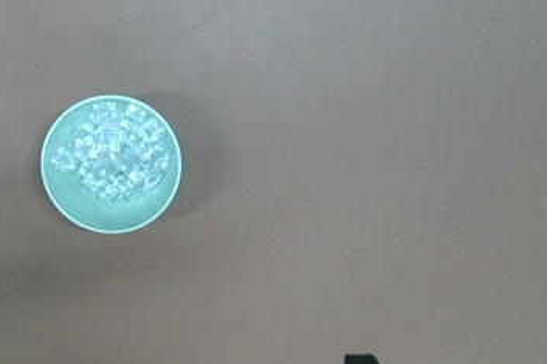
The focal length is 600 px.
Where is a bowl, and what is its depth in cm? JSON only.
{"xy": [116, 217], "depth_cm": 60.2}
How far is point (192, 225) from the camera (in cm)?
63.9
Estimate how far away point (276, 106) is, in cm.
62.8
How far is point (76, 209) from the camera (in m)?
0.59
